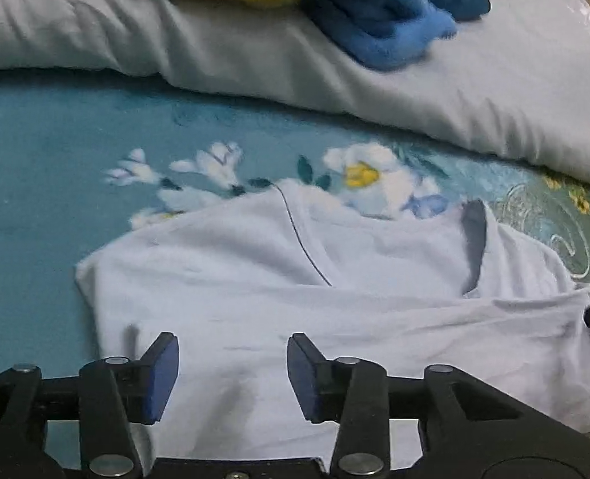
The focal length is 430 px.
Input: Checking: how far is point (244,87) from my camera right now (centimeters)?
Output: 28.6 centimeters
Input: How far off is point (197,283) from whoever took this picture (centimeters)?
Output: 21.9 centimeters
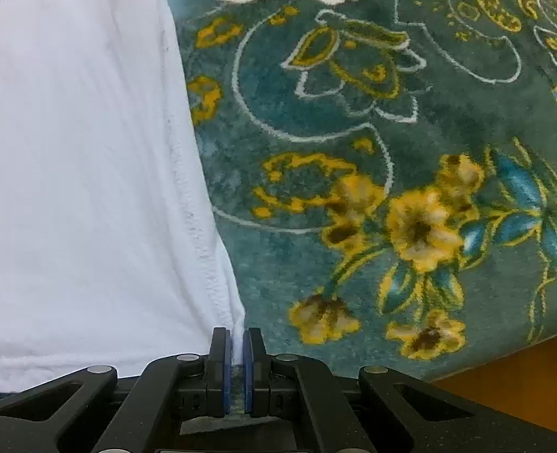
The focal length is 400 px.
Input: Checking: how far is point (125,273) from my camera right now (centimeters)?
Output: 17.5 centimeters
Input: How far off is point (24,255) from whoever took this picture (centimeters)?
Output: 17.3 centimeters
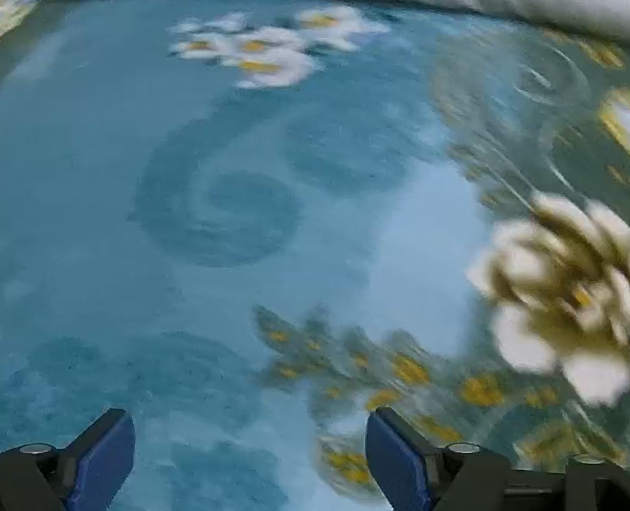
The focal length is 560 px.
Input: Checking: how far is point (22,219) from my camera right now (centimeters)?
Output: 47.9 centimeters
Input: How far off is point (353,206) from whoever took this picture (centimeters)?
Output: 44.4 centimeters
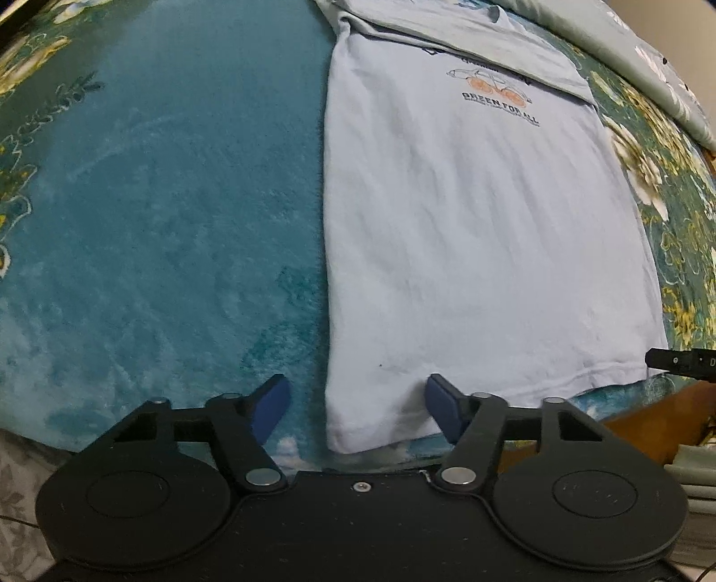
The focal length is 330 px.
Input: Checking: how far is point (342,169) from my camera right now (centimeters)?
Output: 19.0 centimeters
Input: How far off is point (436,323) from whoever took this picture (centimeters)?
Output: 17.5 centimeters
